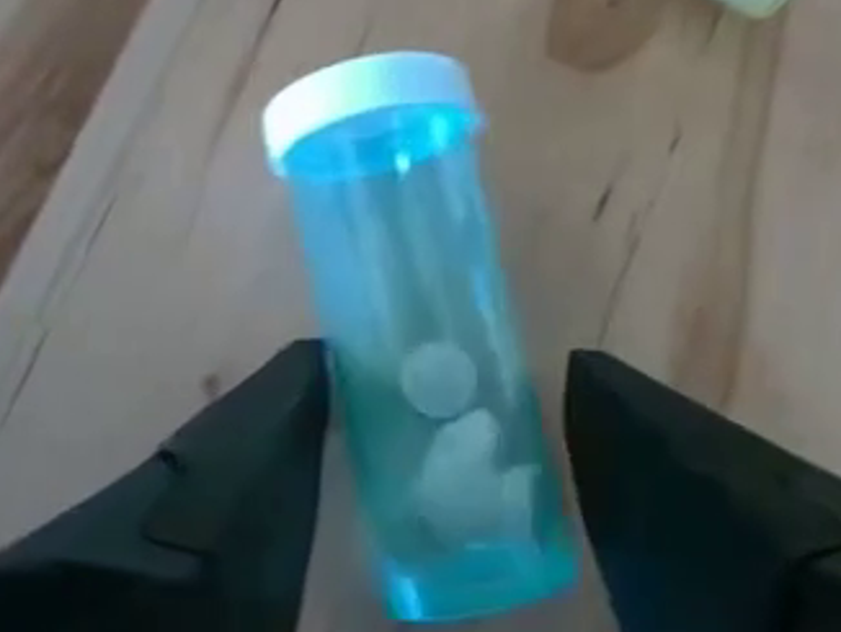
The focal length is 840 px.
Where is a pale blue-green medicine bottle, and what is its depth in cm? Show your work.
Pixel: (372, 122)
Opposite edges: (356, 61), (497, 611)
Size in the image = √((497 − 356)² + (611 − 61)²) = 568 px
True size ≈ 6.4 cm
Distance = focal length × true size / size in the image = 840 × 6.4 / 568 = 9.5 cm
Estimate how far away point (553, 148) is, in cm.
12.2
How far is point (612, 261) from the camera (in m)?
0.119
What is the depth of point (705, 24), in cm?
13.3
